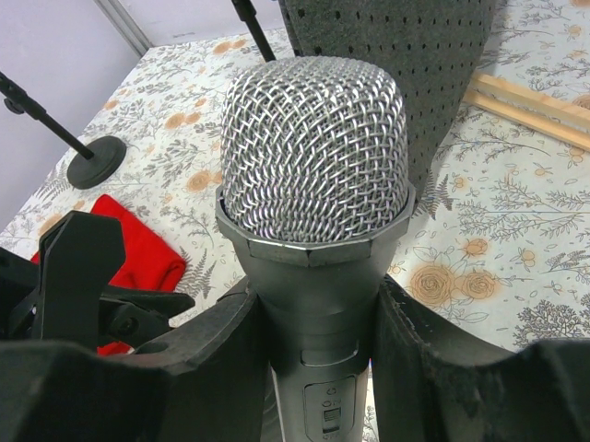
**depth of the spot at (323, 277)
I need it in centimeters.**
9.3 cm.

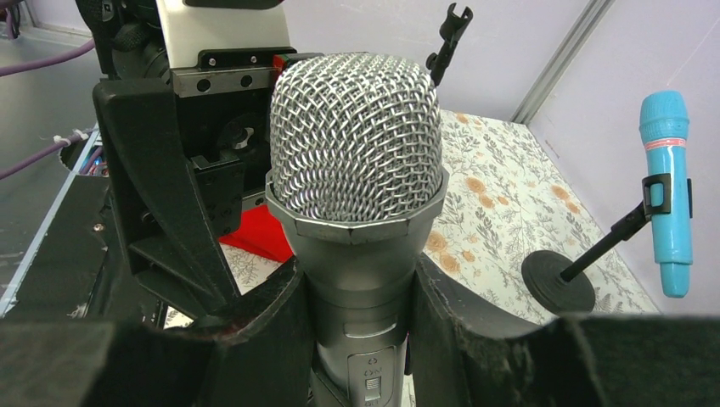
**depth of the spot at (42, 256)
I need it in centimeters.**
36.4 cm.

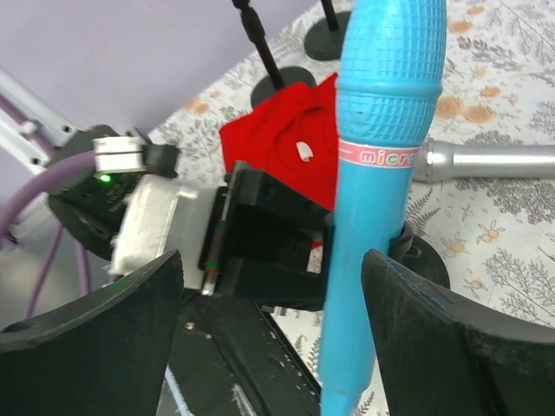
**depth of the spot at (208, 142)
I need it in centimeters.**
61.7 cm.

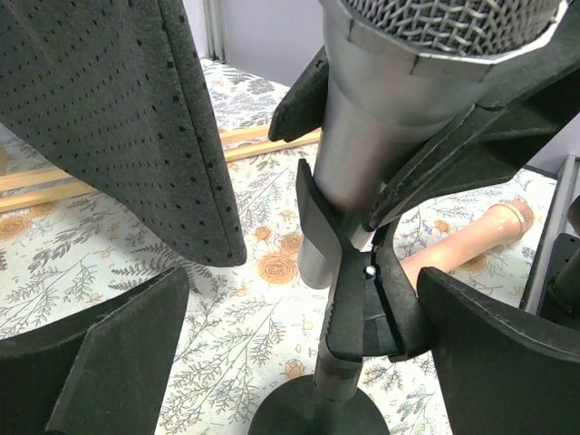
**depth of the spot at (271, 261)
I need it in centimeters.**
43.0 cm.

